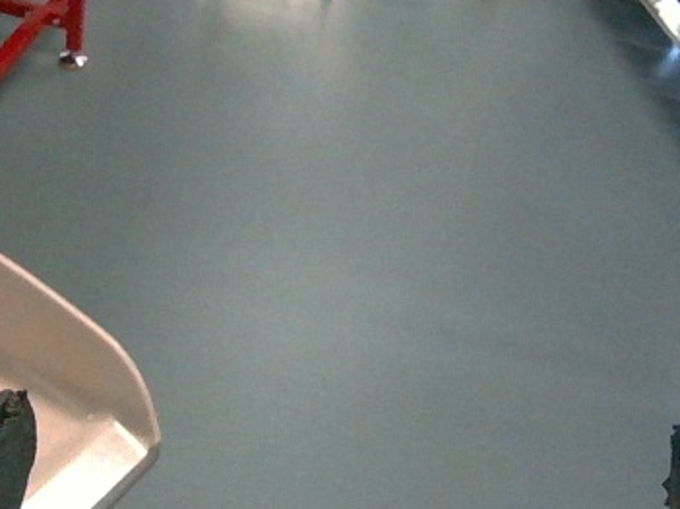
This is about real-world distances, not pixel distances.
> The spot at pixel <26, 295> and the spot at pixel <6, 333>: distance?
1.7 cm.
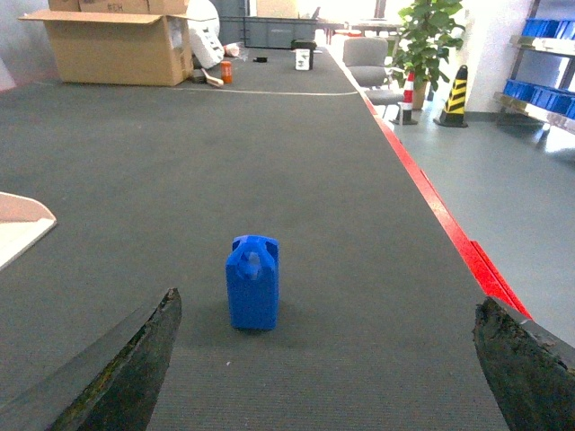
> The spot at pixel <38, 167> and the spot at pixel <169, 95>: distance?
68.6 cm.
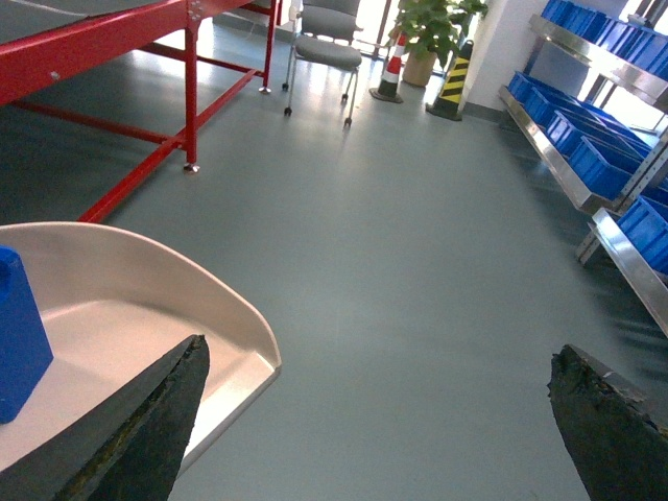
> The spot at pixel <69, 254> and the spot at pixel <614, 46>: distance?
294.0 cm.
